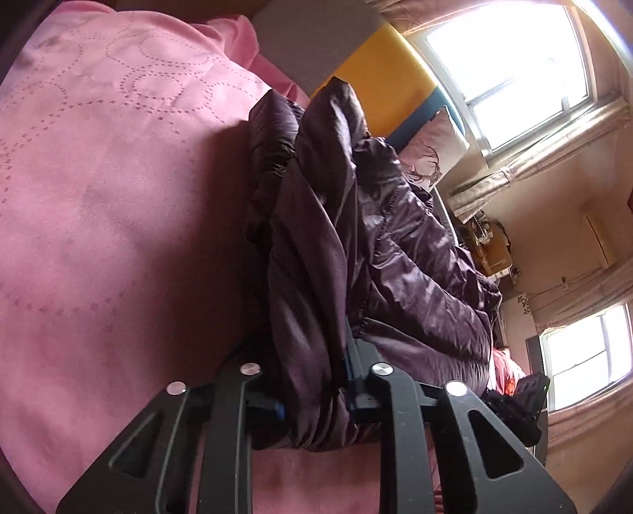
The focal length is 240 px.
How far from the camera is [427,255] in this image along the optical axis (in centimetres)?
21.4

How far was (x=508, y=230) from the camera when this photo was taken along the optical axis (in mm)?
2208

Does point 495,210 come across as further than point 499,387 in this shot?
Yes

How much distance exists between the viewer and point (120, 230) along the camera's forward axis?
0.10 metres

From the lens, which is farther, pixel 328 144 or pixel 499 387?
pixel 499 387

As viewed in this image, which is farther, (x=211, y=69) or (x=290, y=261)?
(x=211, y=69)

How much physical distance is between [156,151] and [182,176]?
3.0 cm

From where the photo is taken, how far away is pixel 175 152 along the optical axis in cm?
14.3

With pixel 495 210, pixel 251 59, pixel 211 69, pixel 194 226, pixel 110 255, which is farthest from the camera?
pixel 495 210

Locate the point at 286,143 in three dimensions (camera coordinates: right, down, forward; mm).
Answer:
(-22, -88, 160)

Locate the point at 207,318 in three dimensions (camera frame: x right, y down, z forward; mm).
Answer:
(-59, 29, 122)

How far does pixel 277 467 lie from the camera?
106mm

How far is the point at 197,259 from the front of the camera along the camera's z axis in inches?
5.14

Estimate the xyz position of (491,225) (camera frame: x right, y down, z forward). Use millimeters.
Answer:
(1824, -407, 2059)

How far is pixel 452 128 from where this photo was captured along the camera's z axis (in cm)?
86.7

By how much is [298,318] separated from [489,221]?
2715 mm

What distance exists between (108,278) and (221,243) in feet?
0.25

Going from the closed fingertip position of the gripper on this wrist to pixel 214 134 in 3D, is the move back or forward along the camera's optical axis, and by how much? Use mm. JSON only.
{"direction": "forward", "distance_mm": 46}

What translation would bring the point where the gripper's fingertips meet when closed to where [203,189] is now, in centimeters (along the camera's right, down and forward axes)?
(-7.8, -8.7, 2.0)

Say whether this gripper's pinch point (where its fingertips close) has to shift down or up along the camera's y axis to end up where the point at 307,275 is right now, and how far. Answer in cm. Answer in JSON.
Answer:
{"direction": "up", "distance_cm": 3.0}

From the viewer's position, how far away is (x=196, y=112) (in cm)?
16.9

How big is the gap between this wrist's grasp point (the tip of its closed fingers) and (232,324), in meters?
0.05

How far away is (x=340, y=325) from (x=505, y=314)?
11.029 feet

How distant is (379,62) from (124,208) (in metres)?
1.04

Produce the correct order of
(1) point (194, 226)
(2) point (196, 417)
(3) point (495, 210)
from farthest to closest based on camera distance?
1. (3) point (495, 210)
2. (1) point (194, 226)
3. (2) point (196, 417)

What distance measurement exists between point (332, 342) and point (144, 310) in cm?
9.2

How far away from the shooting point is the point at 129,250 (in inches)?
4.01
